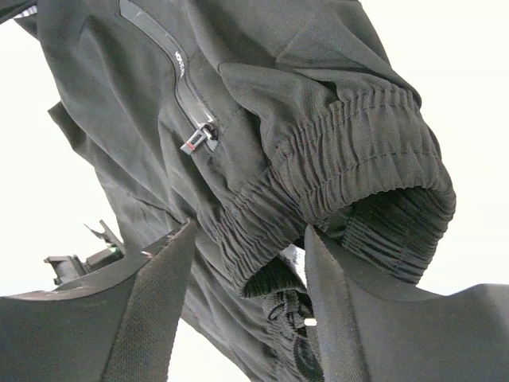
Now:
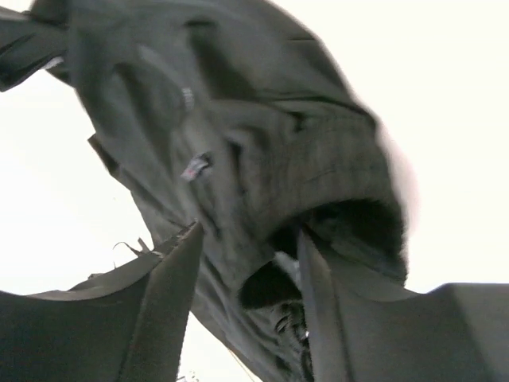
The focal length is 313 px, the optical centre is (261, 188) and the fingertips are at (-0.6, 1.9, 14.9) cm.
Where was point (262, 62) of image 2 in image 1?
[284, 25]
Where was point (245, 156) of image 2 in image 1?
[263, 129]
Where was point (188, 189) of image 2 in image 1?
[180, 165]
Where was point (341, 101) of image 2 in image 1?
[379, 75]
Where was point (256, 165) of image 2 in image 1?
[280, 140]
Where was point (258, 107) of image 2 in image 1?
[278, 74]
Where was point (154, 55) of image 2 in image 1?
[140, 10]
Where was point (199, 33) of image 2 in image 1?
out of view
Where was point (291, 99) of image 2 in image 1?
[320, 68]
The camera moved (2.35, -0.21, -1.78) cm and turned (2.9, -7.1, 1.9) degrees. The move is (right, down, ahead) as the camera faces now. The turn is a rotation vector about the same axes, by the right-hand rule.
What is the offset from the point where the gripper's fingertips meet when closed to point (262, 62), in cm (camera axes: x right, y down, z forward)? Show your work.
In image 1: (284, 25)
Lens distortion: small
Without the rotation = (284, 25) rotated by (-2.9, 7.1, -1.9) degrees = (317, 41)
Shift in x = 317 - 262 = 55 px
Pixels from centre = 317 - 261 = 56 px
Depth = (focal length * move right - pixels from centre * move ahead) / shift = (313 * 2.35 - 56 * (-1.78)) / 55 = (735.55 - (-99.68)) / 55 = 835.23 / 55 = 15.2 cm
Right of the camera = (x - centre x) * depth / focal length = (262 - 261) * 15.2 / 313 = 0.0 cm
Down from the camera = (y - centre y) * depth / focal length = (62 - 188) * 15.2 / 313 = -6.1 cm
Offset = (right, down, depth) - fingertips = (0.0, -6.1, 15.2) - (-0.6, 1.9, 14.9) = (0.6, -8.0, 0.3) cm
Between the fingers? no
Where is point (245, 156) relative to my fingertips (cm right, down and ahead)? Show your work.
In image 1: (263, 129)
Lens distortion: small
Without the rotation = (263, 129) rotated by (-2.9, 7.1, -1.9) degrees = (300, 144)
Shift in x = 300 - 245 = 55 px
Pixels from centre = 300 - 261 = 39 px
Depth = (focal length * move right - pixels from centre * move ahead) / shift = (313 * 2.35 - 39 * (-1.78)) / 55 = (735.55 - (-69.42)) / 55 = 804.97 / 55 = 14.6 cm
Right of the camera = (x - centre x) * depth / focal length = (245 - 261) * 14.6 / 313 = -0.7 cm
Down from the camera = (y - centre y) * depth / focal length = (156 - 188) * 14.6 / 313 = -1.5 cm
Offset = (right, down, depth) - fingertips = (-0.7, -1.5, 14.6) - (-0.6, 1.9, 14.9) = (-0.1, -3.4, -0.3) cm
Between the fingers? no
